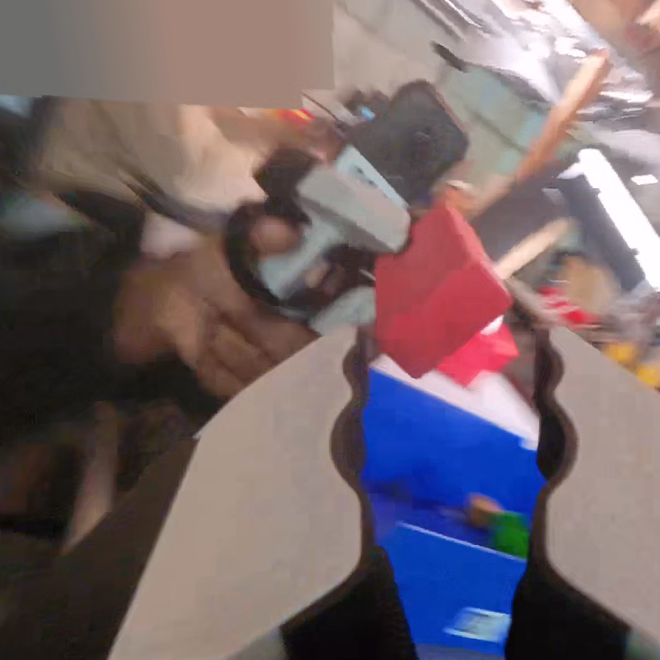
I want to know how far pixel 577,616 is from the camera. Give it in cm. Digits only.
6.2

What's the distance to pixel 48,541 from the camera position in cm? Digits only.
42.1

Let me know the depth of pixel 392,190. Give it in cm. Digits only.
31.0

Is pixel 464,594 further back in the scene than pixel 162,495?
yes

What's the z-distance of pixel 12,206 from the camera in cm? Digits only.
110.5

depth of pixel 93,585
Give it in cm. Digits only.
7.6

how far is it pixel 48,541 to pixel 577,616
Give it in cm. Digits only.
42.5

